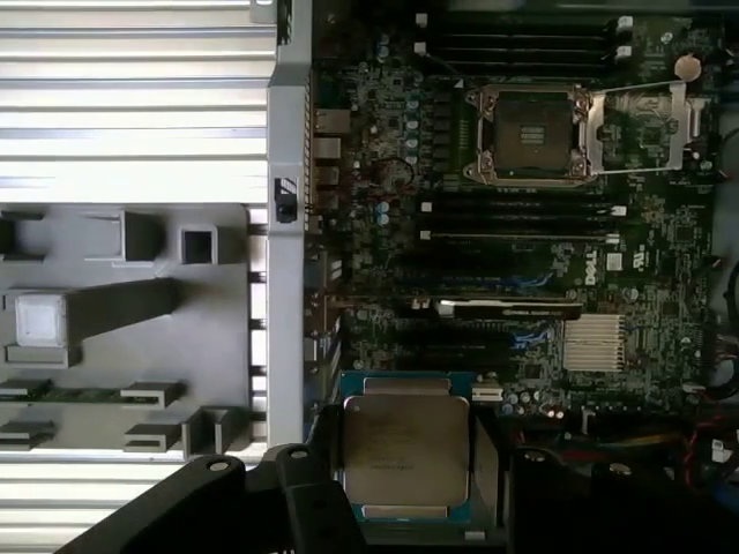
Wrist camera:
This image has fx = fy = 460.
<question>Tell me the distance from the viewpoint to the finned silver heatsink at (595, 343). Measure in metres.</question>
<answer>0.353 metres</answer>
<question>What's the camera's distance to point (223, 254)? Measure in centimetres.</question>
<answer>36.4 centimetres</answer>
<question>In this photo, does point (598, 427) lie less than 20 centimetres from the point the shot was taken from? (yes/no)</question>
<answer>No</answer>
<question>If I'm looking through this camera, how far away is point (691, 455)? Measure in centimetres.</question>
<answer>30.9 centimetres</answer>
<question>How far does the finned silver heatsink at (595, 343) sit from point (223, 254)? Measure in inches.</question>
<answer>11.8 inches</answer>
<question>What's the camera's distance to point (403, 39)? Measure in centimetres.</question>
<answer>34.4 centimetres</answer>
